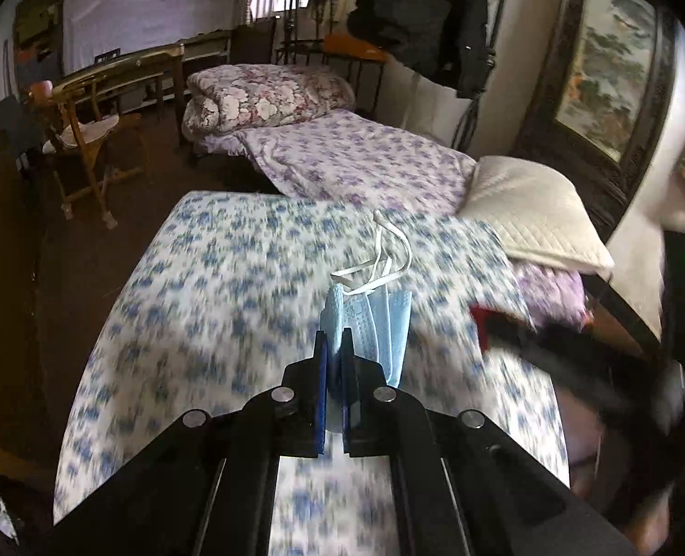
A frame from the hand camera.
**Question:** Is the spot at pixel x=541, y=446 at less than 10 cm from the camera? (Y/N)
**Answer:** N

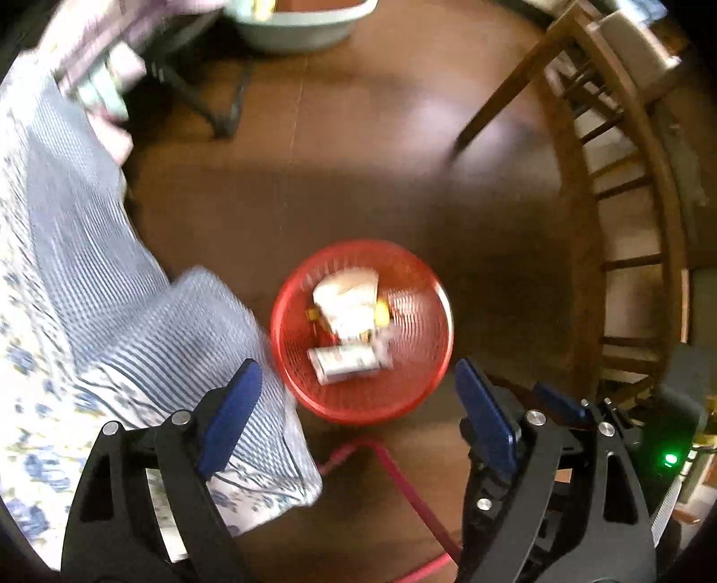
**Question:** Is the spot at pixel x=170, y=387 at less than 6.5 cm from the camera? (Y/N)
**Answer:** N

